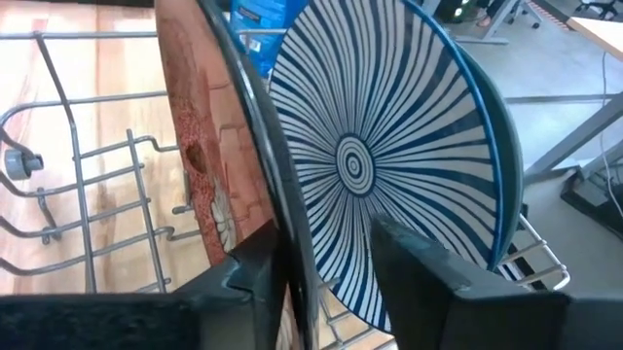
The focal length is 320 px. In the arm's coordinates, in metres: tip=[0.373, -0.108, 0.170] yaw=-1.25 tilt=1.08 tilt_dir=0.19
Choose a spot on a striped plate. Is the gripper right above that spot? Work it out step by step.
Striped plate: at (384, 118)
Spot straight below the gripper: (269, 343)
Error right in the picture ≈ 0.034 m
Error up in the picture ≈ 0.080 m
Picture right, in the arm's axes = (cos(yaw), sin(yaw)) = (cos(-1.25), sin(-1.25)) = (0.315, -0.949)
Picture up, in the arm's axes = (-sin(yaw), cos(yaw)) = (0.949, 0.315)
Move = error right · picture right + error up · picture up = 0.034 · (0.315, -0.949) + 0.080 · (0.949, 0.315) = (0.087, -0.007) m
Goal = tip + move = (0.373, -0.108) + (0.087, -0.007) = (0.460, -0.115) m
Length of the move = √(0.087² + (-0.007)²) = 0.087 m
Lined up (within 0.02 m)? 0.087 ≥ 0.02, so no
